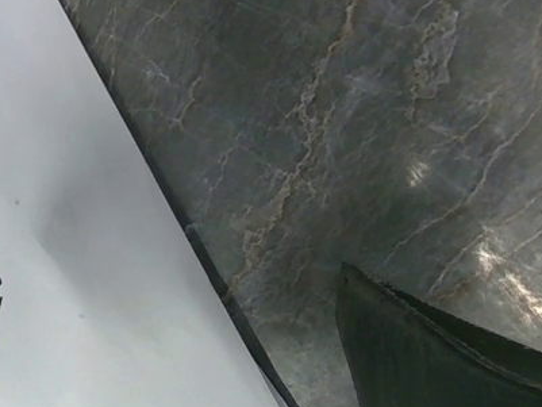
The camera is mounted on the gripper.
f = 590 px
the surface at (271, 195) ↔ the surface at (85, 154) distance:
5.3 cm
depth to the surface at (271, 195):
15.7 cm
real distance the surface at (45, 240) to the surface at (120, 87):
5.1 cm
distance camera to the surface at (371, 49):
14.8 cm
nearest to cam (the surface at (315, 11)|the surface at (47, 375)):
the surface at (315, 11)
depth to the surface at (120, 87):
15.6 cm
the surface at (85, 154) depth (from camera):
16.0 cm
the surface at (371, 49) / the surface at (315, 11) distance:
1.6 cm
